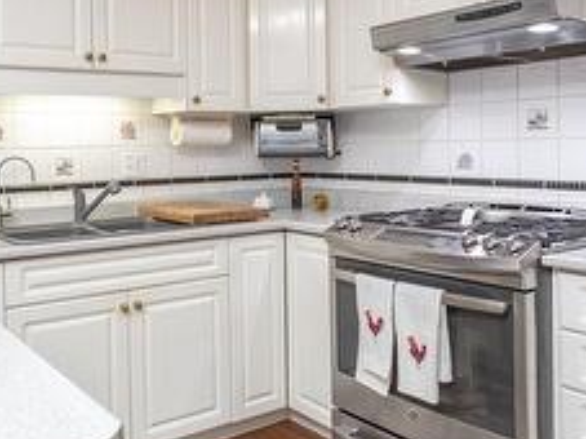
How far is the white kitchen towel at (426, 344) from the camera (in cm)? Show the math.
Endpoints: (421, 285), (424, 403)
Real span ≈ 36.2 cm
Apparent span = √((424 - 421)² + (403 - 285)²) = 118 px
Focal length ≈ 680 px
Distance = focal length · real span / apparent span = 680 · 36.2 / 118 = 208.6 cm
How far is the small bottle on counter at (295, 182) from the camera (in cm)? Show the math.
Endpoints: (296, 159), (296, 210)
Real span ≈ 25.6 cm
Apparent span = 210 - 159 = 51 px
Distance = focal length · real span / apparent span = 680 · 25.6 / 51 = 341.3 cm
